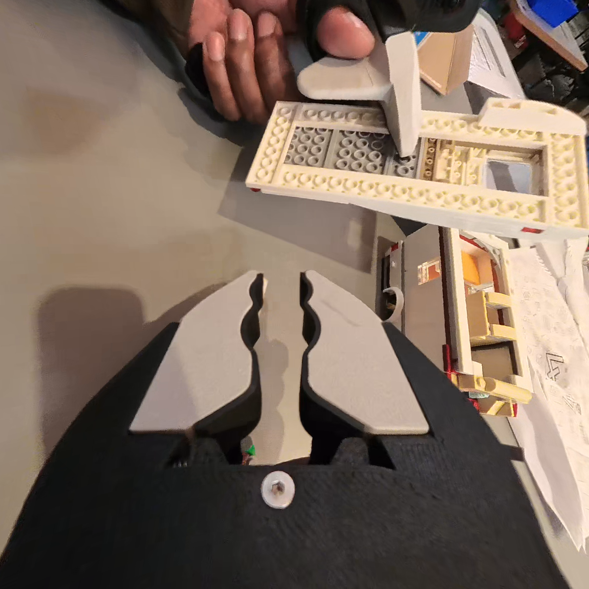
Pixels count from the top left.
Hey, which is nearer the camera, the white brick panel near 422,174 or the spot at 229,88?
A) the white brick panel near 422,174
B) the spot at 229,88
=> A
Measure how far the white brick panel near 422,174 and the smooth table near 55,174 are from each other.
A) 21 centimeters
B) 33 centimeters
=> A
Depth of the smooth table near 55,174 from the viewer?
A) 25 centimeters
B) 38 centimeters
C) 16 centimeters
=> C
depth of the spot at 68,360
A) 9 centimeters
B) 14 centimeters
C) 20 centimeters
D) 30 centimeters
=> B
What is the distance between the spot at 353,486 and the spot at 68,360, measured point to point?
A) 15 centimeters
B) 8 centimeters
=> A
ok so the spot at 334,102 and the spot at 193,101, which one is further away from the camera in this shot
A) the spot at 334,102
B) the spot at 193,101
=> B
Tell me the distance between the spot at 35,426 and the spot at 193,101.
A) 46 centimeters
B) 91 centimeters
C) 23 centimeters
D) 179 centimeters
=> C
